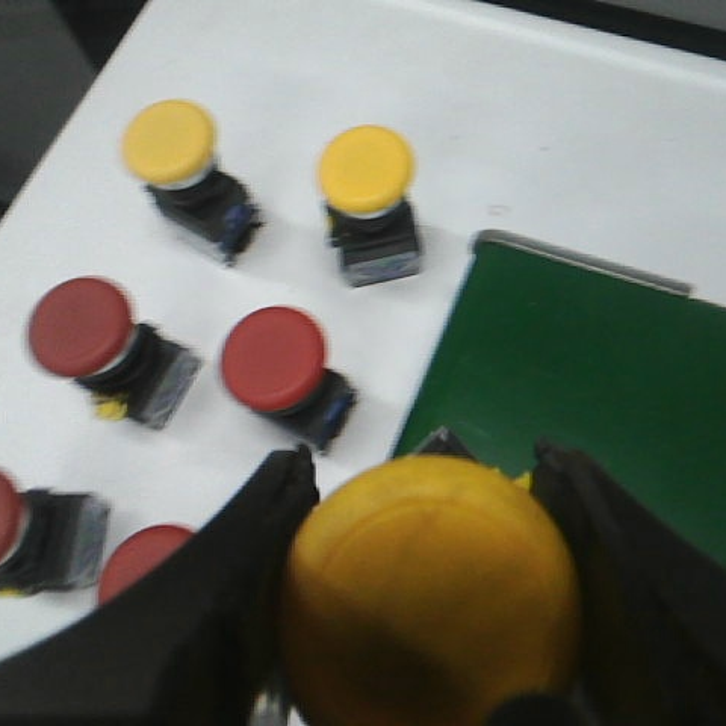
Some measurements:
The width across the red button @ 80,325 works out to 3.6 centimetres.
